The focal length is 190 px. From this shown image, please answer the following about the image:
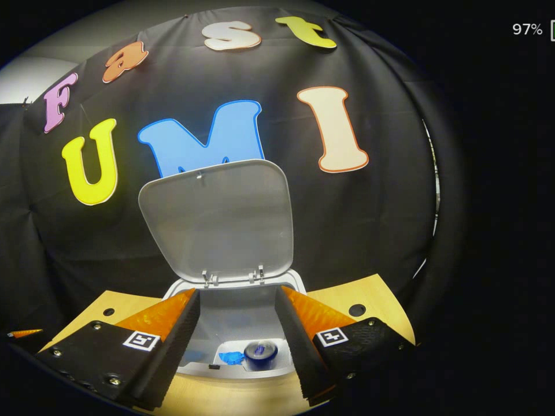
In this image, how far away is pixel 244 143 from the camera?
0.441 m

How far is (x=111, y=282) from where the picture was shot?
0.480 m

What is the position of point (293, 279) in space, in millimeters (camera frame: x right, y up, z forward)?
(27, -117, 251)

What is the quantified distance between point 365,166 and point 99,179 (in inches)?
32.21

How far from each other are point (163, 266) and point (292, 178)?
52.3 centimetres

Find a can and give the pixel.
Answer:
(260, 351)

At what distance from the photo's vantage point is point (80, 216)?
0.377 meters

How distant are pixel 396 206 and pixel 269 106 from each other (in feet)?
1.715

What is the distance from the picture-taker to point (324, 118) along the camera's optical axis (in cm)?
45.4

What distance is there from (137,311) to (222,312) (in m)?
0.430

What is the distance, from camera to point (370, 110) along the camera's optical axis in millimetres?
455

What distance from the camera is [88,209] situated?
38.2 cm

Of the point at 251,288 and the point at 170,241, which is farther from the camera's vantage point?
the point at 251,288

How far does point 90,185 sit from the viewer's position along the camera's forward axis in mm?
356

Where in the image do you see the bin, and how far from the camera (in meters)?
(241, 323), 0.294 meters

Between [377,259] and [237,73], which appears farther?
[377,259]

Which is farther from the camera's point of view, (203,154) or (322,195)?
(322,195)

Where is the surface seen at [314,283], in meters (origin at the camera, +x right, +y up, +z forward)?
(0.139, -0.290, 0.581)

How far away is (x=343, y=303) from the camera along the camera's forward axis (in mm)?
465
